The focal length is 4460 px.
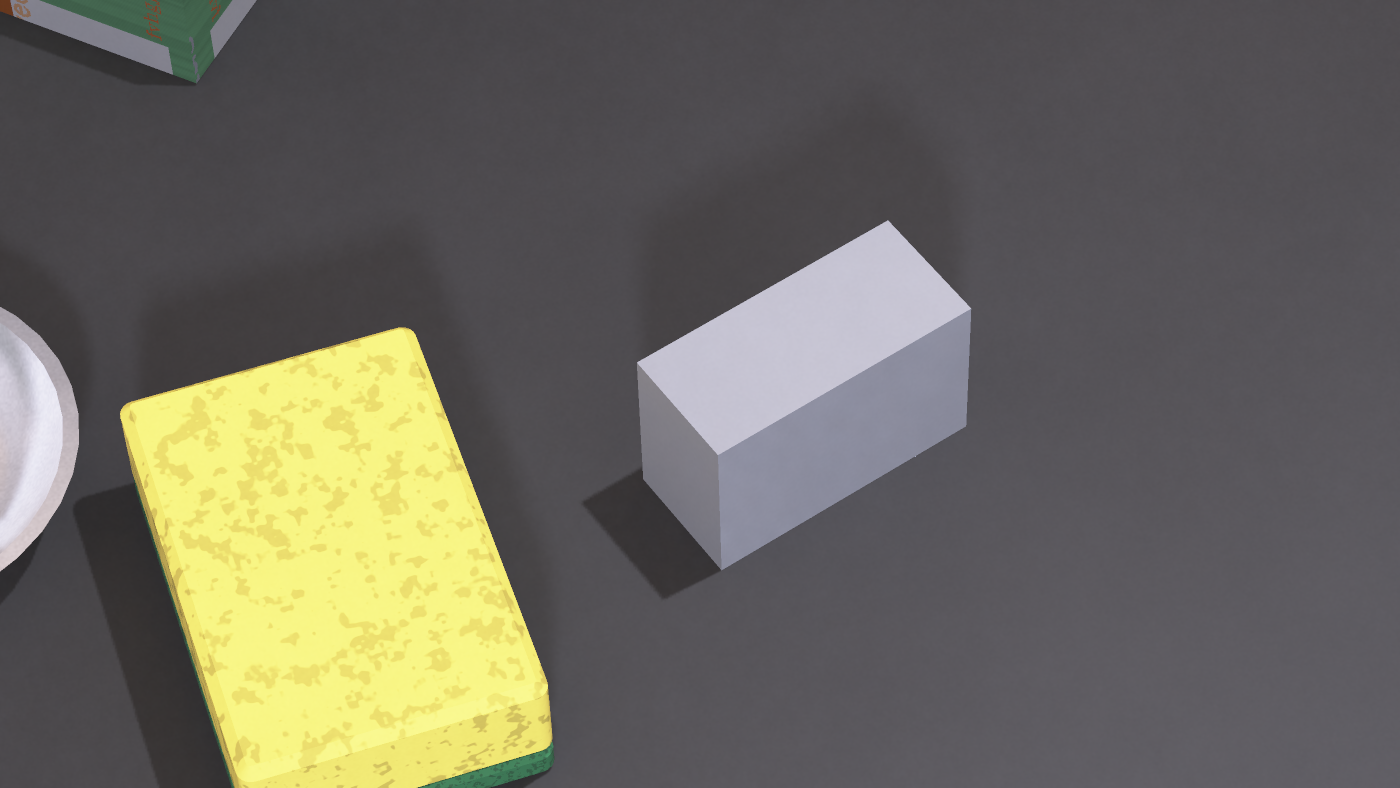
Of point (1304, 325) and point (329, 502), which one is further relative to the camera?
point (1304, 325)

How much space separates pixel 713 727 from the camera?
2.622 feet

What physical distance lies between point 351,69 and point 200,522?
0.439 ft

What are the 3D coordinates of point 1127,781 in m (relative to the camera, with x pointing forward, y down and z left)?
(0.791, 0.069, -0.076)

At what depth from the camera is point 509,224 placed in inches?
34.25

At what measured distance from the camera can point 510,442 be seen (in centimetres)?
83.8

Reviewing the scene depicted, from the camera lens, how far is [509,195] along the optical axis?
2.868 ft

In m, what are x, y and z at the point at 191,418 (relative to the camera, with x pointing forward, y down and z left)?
(0.810, 0.004, 0.092)

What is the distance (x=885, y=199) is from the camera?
87.2 centimetres

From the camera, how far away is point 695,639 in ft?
2.66

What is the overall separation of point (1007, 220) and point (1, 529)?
0.665 ft

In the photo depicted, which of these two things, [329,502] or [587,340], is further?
[587,340]

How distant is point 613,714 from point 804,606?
42 millimetres

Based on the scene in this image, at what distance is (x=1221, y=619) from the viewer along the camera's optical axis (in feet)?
2.66

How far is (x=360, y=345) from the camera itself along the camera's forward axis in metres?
0.82

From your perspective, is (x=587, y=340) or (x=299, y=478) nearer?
(x=299, y=478)

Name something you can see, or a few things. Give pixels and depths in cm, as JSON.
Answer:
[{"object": "block", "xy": [804, 393], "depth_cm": 79.9}]

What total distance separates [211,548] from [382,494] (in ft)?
0.10
